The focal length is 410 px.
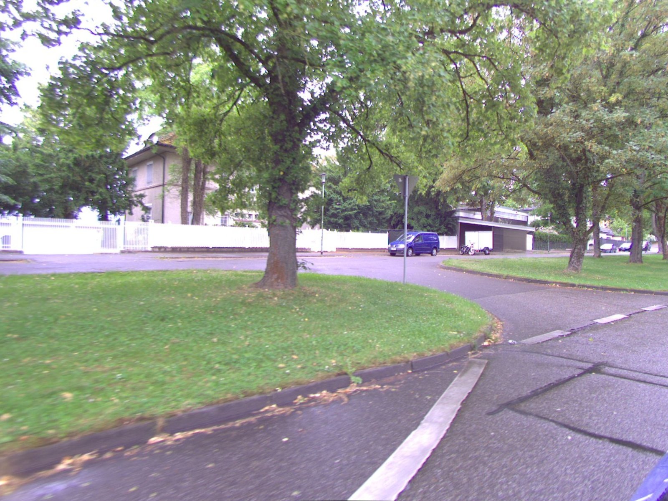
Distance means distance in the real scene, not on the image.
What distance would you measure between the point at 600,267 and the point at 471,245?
14291 mm

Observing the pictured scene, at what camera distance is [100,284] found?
885 centimetres

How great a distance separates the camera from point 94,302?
22.5ft

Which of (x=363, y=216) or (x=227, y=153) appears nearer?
(x=227, y=153)

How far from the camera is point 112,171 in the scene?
26302 millimetres

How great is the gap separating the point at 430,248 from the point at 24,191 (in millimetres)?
28282

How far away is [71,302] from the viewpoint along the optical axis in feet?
22.4

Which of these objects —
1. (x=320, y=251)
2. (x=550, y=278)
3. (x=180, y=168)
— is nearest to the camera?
(x=550, y=278)

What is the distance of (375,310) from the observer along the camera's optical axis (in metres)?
7.65

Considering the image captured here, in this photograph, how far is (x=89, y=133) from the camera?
9098mm

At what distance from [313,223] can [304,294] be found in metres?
26.2

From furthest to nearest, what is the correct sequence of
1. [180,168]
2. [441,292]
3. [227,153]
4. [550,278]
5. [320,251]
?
[320,251]
[180,168]
[550,278]
[227,153]
[441,292]

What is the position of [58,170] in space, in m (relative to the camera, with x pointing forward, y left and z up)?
(25.58, 16.62, 4.62)

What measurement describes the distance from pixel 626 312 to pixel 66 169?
90.2 ft

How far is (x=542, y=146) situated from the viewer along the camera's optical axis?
58.6ft

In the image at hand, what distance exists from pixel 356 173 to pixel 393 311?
19.1 feet

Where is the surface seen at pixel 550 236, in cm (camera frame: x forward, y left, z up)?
(5836, -3100, 198)

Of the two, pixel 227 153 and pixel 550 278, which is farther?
pixel 550 278

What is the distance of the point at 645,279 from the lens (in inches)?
677

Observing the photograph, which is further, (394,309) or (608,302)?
(608,302)

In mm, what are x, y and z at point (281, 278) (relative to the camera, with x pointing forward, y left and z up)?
(8630, 1074, -561)

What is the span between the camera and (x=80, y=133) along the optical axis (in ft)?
28.5

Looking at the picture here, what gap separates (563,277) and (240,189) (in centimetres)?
1201
